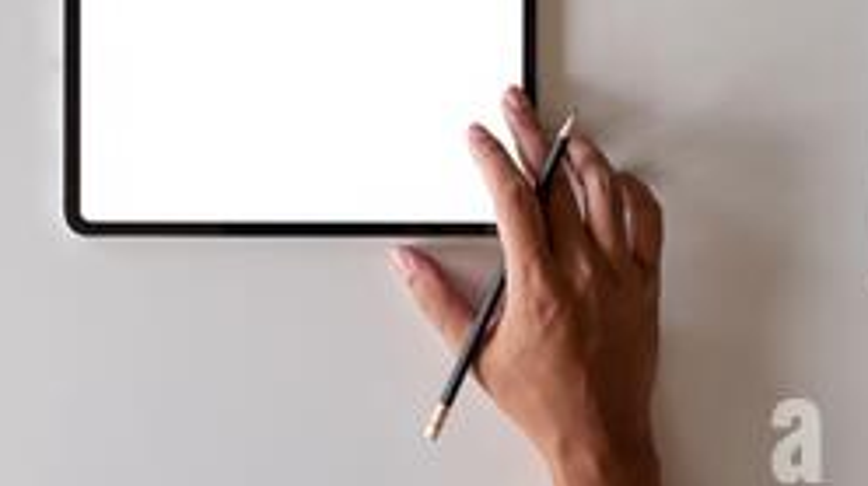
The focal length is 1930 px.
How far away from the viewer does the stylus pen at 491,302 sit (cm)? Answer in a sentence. Its depth is about 99.7 centimetres.
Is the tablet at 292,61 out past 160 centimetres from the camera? No
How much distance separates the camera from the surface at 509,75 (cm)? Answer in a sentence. The surface at 509,75 sits about 101.1 centimetres away.
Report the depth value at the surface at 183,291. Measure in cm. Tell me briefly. Maybe 101.0 centimetres.
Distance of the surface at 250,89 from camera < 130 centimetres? Yes
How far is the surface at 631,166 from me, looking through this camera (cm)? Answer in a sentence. The surface at 631,166 sits about 101.8 centimetres away.
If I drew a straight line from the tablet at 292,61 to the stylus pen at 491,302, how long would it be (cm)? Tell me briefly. Around 16.2 centimetres.
